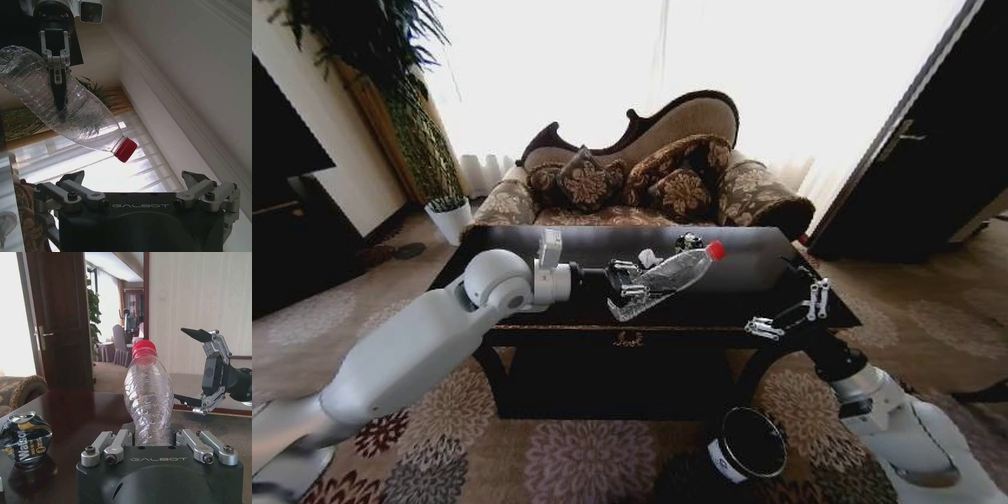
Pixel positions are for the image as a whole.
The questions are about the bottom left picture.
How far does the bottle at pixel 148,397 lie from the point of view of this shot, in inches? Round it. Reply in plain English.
The camera is separated from the bottle at pixel 148,397 by 8 in.
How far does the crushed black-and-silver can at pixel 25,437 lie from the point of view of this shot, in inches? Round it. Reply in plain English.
The camera is separated from the crushed black-and-silver can at pixel 25,437 by 17 in.
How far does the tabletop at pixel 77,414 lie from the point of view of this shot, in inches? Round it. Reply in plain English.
The camera is separated from the tabletop at pixel 77,414 by 26 in.
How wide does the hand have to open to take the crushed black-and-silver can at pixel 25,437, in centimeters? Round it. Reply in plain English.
In reality, the crushed black-and-silver can at pixel 25,437 is 12 cm wide.
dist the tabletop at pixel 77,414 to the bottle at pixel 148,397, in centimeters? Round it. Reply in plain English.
distance from the tabletop at pixel 77,414 to the bottle at pixel 148,397 is roughly 53 cm
